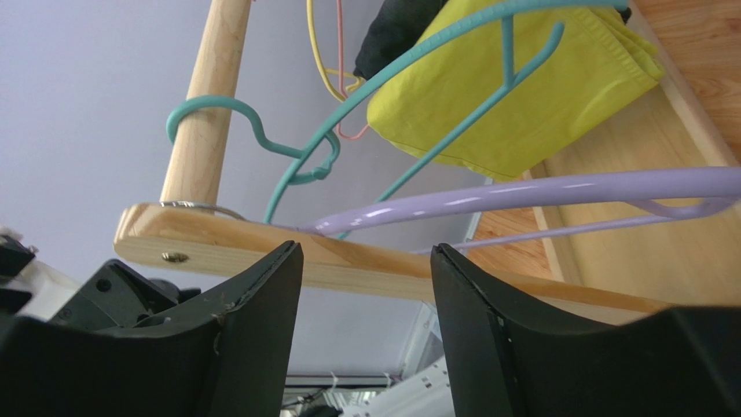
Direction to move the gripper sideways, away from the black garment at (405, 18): left.
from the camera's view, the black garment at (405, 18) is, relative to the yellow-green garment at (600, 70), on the left.
